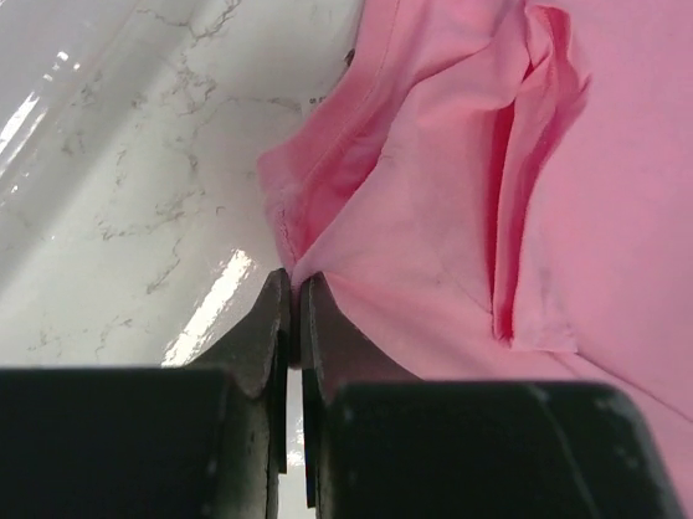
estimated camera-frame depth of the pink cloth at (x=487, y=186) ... 24.8 cm
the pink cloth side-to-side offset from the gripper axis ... Right: 9.6 cm
